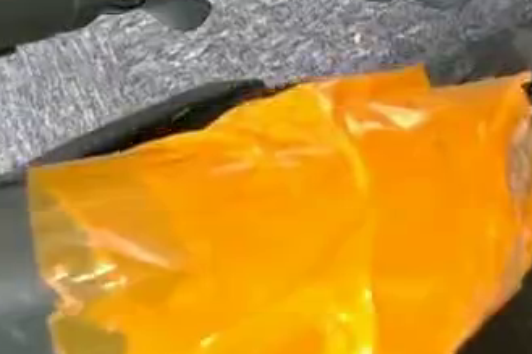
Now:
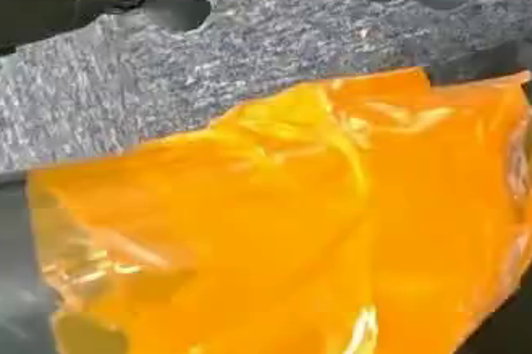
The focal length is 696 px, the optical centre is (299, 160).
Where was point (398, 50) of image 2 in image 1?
[394, 49]
